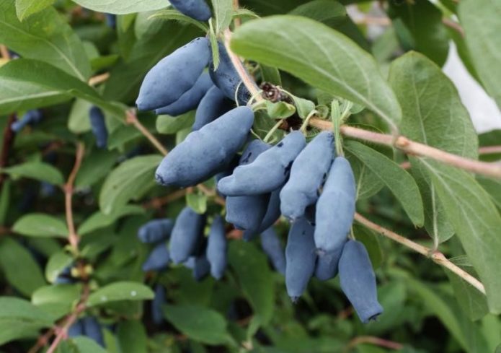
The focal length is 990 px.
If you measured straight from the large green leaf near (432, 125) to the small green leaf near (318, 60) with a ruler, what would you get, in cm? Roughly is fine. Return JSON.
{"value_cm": 5}

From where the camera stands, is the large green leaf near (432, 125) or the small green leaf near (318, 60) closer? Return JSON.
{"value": "small green leaf"}

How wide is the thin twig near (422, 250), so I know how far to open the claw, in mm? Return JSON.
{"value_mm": 2}

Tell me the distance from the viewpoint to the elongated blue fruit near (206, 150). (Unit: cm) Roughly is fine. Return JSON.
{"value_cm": 21}

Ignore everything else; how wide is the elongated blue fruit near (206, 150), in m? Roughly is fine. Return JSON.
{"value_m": 0.01}

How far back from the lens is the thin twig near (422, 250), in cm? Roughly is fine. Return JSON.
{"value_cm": 24}

